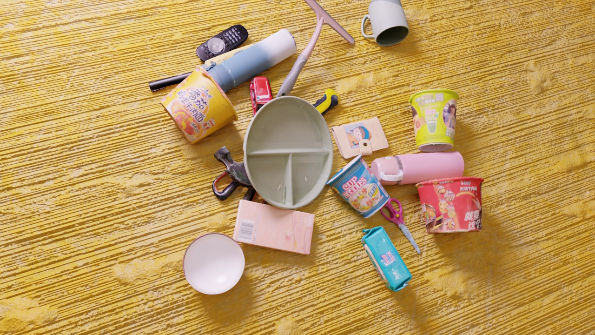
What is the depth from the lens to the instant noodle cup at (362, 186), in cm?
89.8
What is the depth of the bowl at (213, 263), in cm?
81.1
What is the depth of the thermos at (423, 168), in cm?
93.5
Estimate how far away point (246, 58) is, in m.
0.93
